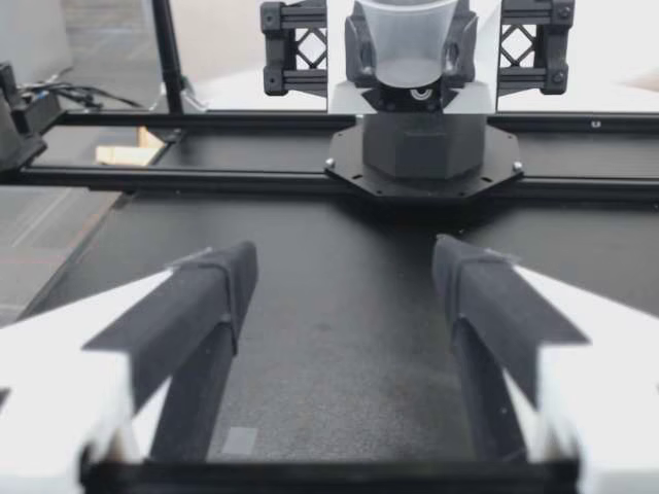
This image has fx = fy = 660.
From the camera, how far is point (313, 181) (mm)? Approx. 697 mm
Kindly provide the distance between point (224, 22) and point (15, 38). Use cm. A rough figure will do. Approx. 314 cm
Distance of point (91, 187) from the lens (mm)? Approx. 750 mm
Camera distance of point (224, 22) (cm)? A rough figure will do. Approx. 87 cm
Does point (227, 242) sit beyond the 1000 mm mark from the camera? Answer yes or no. No
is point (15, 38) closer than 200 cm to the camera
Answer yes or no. No
